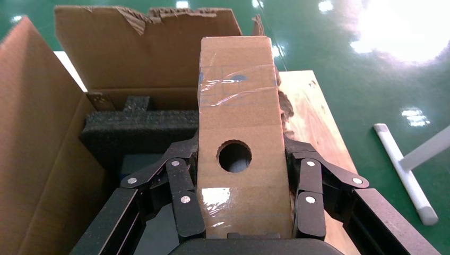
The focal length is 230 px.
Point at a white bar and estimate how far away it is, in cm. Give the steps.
Location: (427, 214)
Endpoints: (381, 123), (432, 224)
Size in the image = √((432 - 381)² + (224 - 123)²) = 113 px
Physical size ≈ 53.3 cm
Depth = focal length × physical size / size in the image = 230 × 53.3 / 113 = 108.5 cm
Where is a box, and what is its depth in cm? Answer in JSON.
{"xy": [131, 50], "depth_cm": 35.2}
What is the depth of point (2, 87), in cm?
25.1
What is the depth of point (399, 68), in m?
1.587
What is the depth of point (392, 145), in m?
1.226
